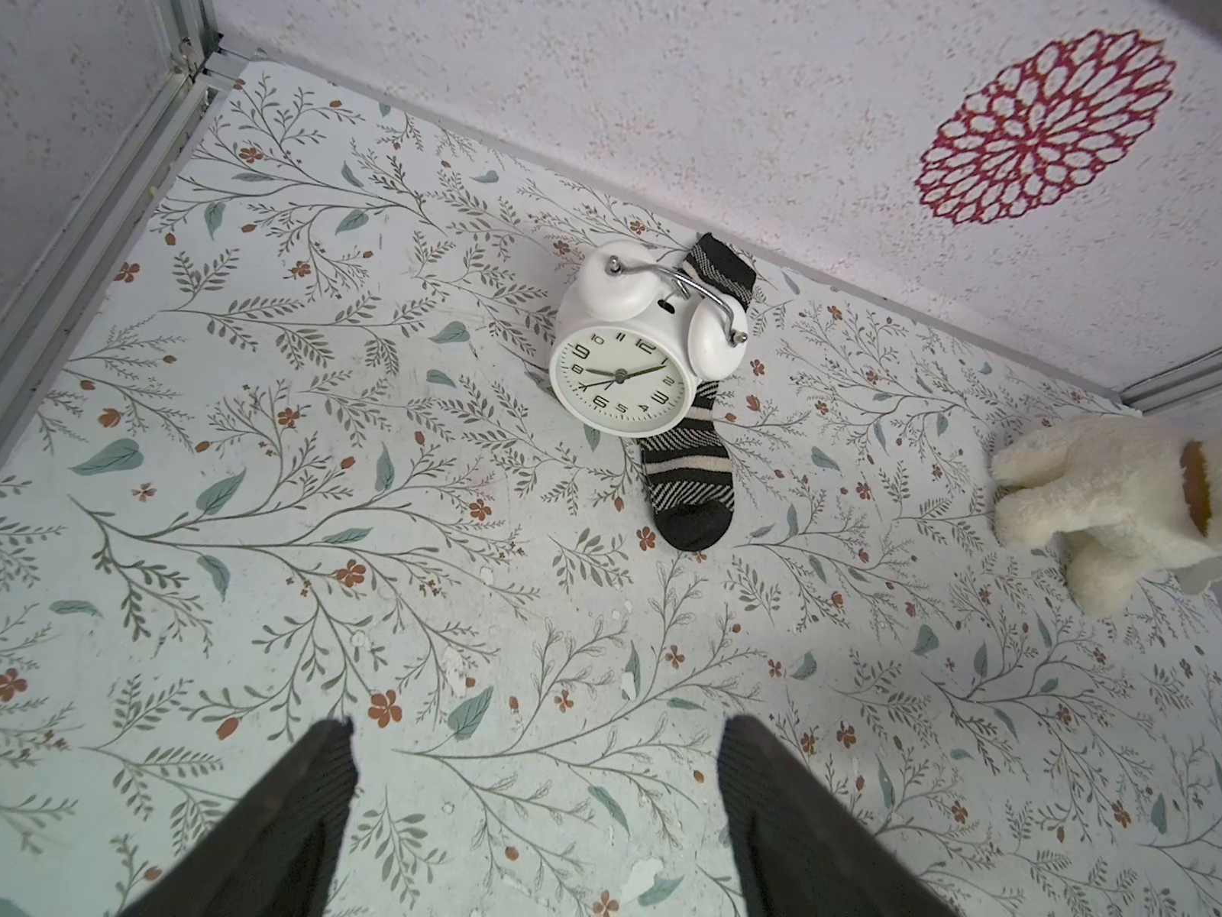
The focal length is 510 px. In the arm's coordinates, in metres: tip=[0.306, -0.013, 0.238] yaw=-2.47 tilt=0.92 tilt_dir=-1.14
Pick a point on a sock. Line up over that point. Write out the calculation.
Sock: at (684, 456)
Spot straight below the gripper: (429, 714)
Gap right in the image: about 0.181 m
Gap up in the image: about 0.173 m
Image right, in the arm's axes = (cos(yaw), sin(yaw)) = (cos(-2.47), sin(-2.47)) = (-0.783, -0.622)
Image up, in the arm's axes = (-sin(yaw), cos(yaw)) = (0.622, -0.783)
Move = gap right * image right + gap up * image up = 0.181 * (-0.783, -0.622) + 0.173 * (0.622, -0.783) = (-0.034, -0.248) m
Target = tip + move = (0.306, -0.013) + (-0.034, -0.248) = (0.272, -0.261) m
Length of the move = sqrt((-0.034)^2 + (-0.248)^2) = 0.250 m
Already lined up (within 0.02 m)? 0.250 >= 0.02, so no
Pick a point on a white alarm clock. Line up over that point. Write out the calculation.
White alarm clock: at (648, 332)
Spot straight below the gripper: (429, 714)
Gap right in the image: about 0.101 m
Gap up in the image: about 0.198 m
Image right, in the arm's axes = (cos(yaw), sin(yaw)) = (cos(-2.47), sin(-2.47)) = (-0.783, -0.622)
Image up, in the arm's axes = (-sin(yaw), cos(yaw)) = (0.622, -0.783)
Move = gap right * image right + gap up * image up = 0.101 * (-0.783, -0.622) + 0.198 * (0.622, -0.783) = (0.044, -0.218) m
Target = tip + move = (0.306, -0.013) + (0.044, -0.218) = (0.350, -0.231) m
Length of the move = sqrt(0.044^2 + (-0.218)^2) = 0.222 m
Already lined up (within 0.02 m)? 0.222 >= 0.02, so no
